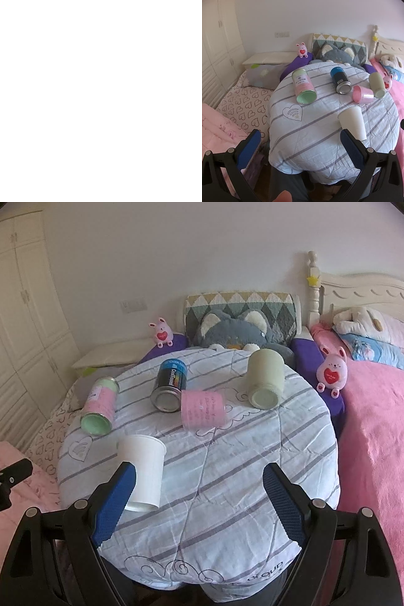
> What's the depth of the pink cup near <362, 94> in this frame?
26.7 cm
> What's the depth of the white paper cup near <353, 121> in this frame?
20.3 cm
> What's the depth of the pale green jar near <376, 84> in this frame?
30.8 cm
> What's the depth of the heart-print sheet near <246, 105> in this frame?
88.2 cm
> What's the depth of the spot at pixel <265, 117> in this frame?
78.5 cm
> What's the depth of the blue-and-black can near <341, 81> in this frame?
31.5 cm
